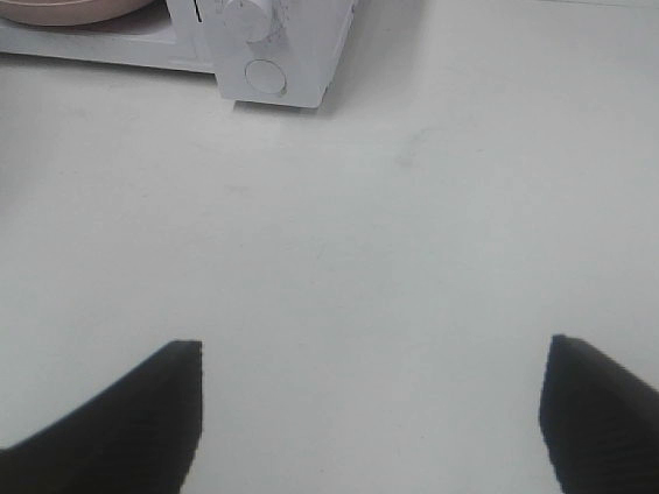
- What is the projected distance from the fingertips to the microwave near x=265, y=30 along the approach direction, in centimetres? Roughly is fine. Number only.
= 37
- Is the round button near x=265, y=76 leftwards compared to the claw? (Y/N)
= Y
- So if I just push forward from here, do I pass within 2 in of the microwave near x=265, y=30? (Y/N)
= N
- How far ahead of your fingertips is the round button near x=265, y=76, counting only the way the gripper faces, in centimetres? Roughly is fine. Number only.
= 42
